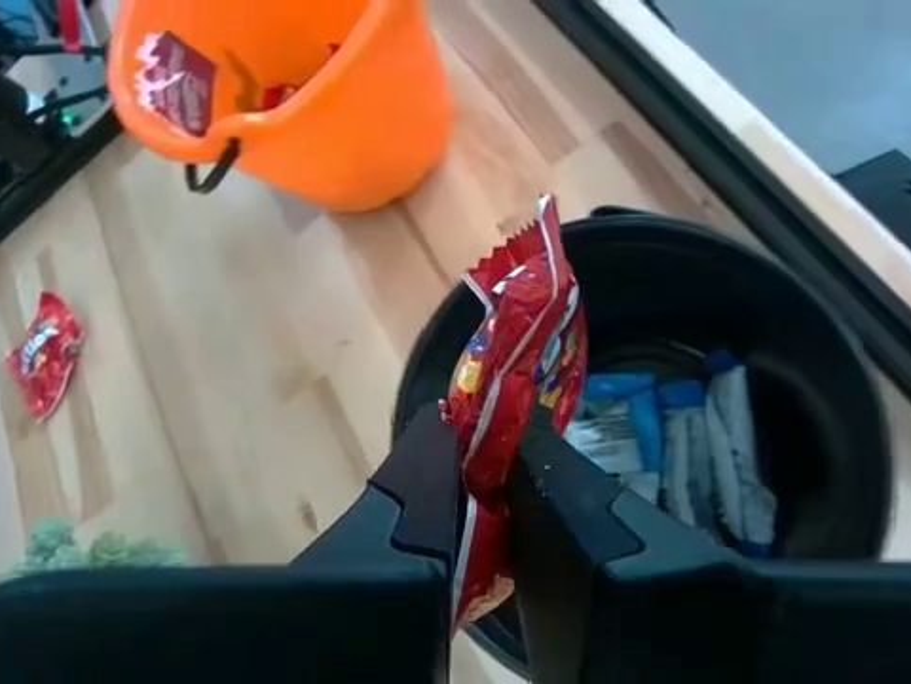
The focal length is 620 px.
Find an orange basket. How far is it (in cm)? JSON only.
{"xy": [213, 57], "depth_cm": 35.5}
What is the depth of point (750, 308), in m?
0.21
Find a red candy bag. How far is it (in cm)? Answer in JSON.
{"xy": [40, 361], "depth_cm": 45.0}
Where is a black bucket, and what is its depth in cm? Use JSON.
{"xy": [686, 295], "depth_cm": 23.7}
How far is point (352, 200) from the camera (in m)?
0.35
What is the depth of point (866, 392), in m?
0.16
